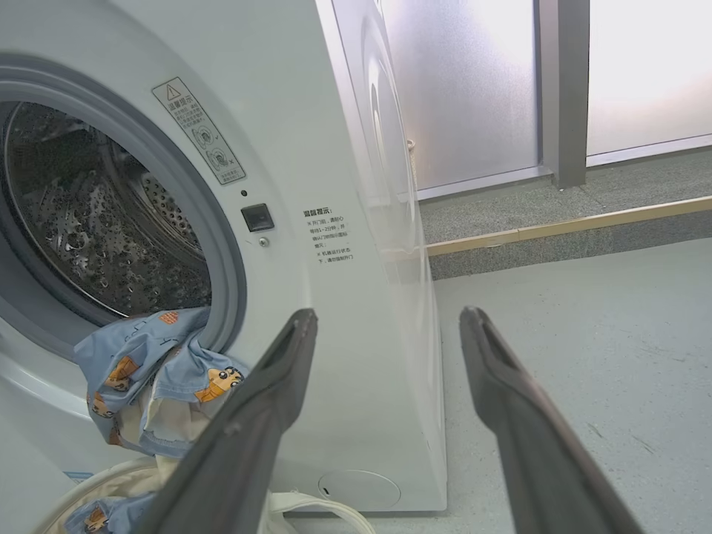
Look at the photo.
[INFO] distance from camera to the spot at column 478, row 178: 120.9 centimeters
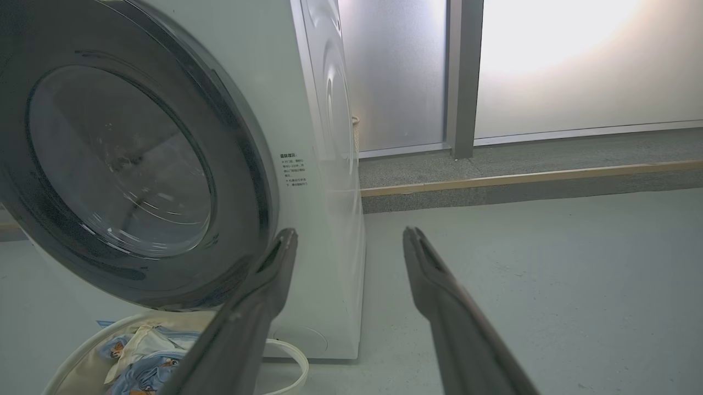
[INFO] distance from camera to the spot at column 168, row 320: 50.1 centimeters
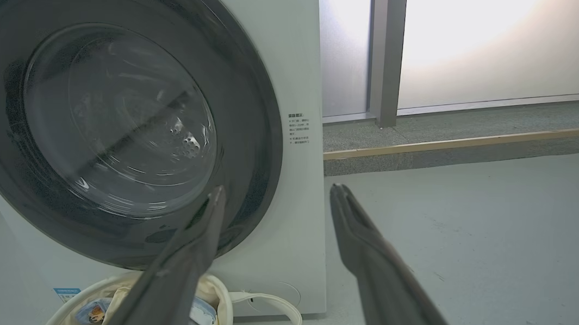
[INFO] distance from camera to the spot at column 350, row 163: 117.0 centimeters
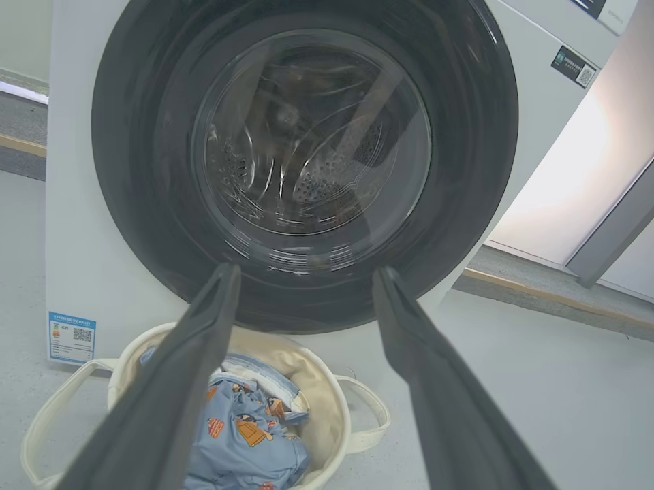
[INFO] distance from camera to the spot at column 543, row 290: 158.7 centimeters
